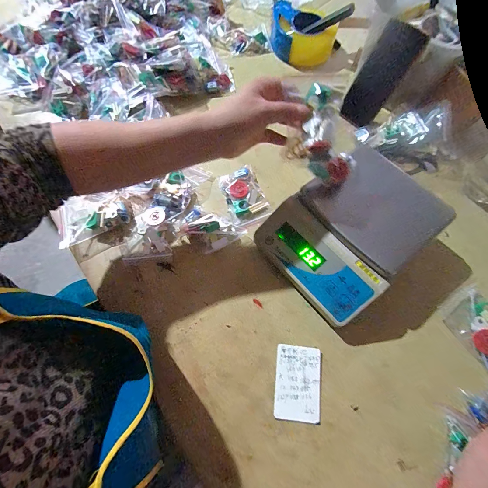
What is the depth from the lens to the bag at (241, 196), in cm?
45.4
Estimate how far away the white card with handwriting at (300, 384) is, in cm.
34.5
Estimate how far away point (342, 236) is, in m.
0.341
